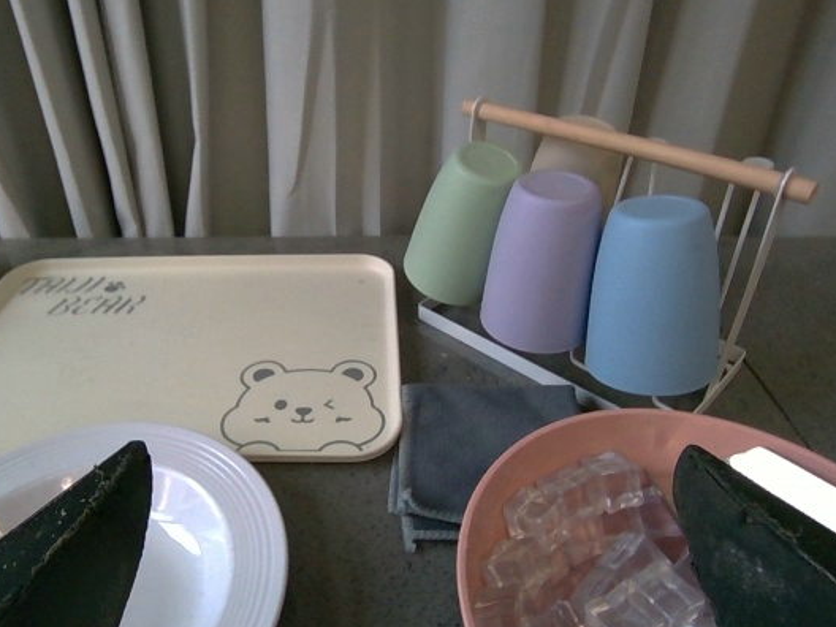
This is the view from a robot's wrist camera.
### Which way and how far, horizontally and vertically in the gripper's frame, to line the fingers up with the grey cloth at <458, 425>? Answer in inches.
Right: 2.2 in / down: 8.0 in

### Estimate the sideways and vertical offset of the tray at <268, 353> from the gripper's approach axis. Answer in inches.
Left: 3.4 in / down: 8.4 in

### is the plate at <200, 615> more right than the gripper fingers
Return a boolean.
False

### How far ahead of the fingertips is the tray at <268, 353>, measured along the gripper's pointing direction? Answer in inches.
14.1 in

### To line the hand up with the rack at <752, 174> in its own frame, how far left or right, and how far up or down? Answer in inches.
Right: 8.7 in / down: 1.6 in

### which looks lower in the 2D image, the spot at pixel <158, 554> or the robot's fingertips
The spot at pixel <158, 554>

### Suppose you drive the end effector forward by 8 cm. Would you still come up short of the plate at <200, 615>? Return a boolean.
True

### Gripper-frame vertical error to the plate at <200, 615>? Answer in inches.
Down: 8.6 in

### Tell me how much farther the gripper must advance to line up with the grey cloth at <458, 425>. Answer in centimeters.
25.8 cm

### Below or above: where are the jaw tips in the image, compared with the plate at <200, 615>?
Above

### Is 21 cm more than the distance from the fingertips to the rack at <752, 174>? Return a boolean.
False

